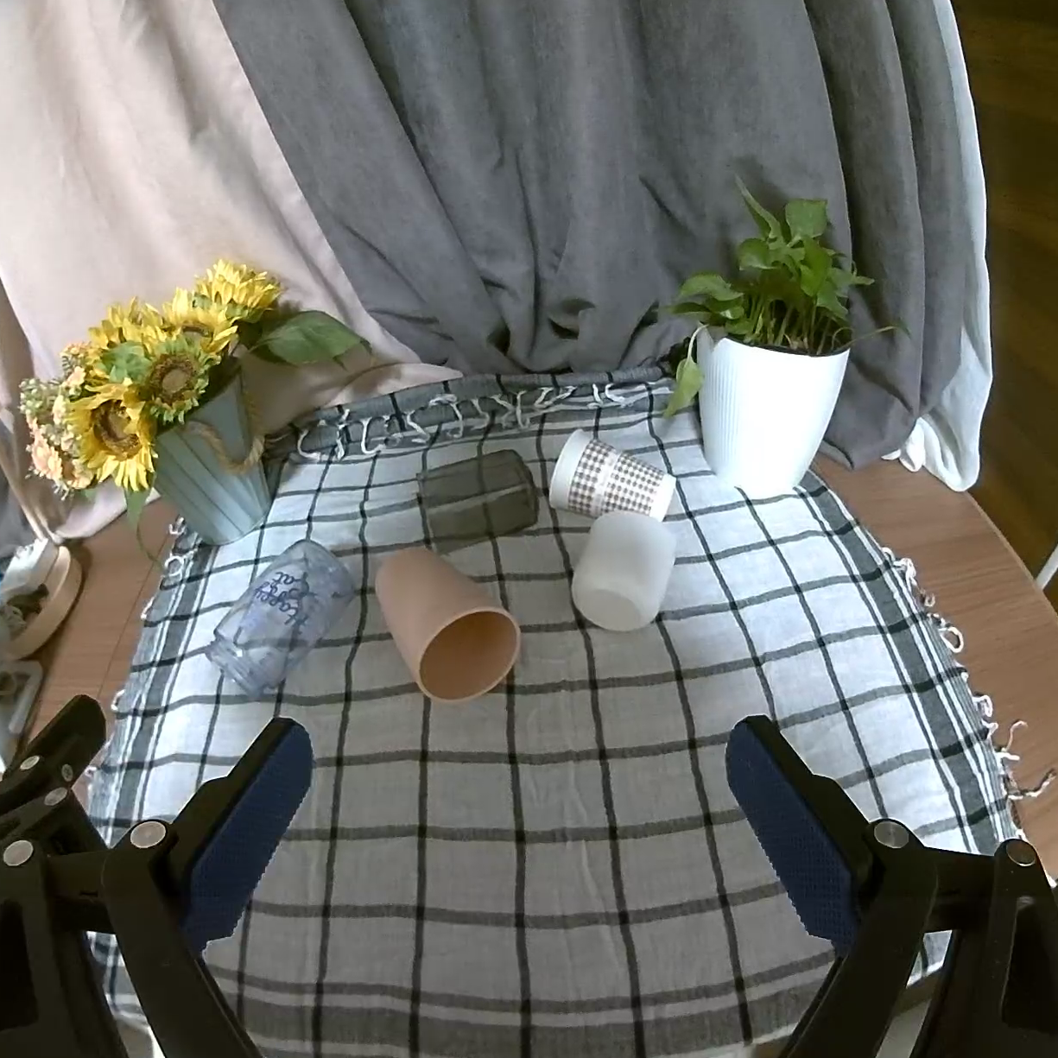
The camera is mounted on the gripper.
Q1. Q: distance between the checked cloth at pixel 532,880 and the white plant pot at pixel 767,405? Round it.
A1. 39 centimetres.

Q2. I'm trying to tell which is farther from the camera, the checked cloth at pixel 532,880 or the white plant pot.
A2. The white plant pot.

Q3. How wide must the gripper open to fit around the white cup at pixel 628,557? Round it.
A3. 6 centimetres.

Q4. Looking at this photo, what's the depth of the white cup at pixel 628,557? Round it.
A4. 35 centimetres.

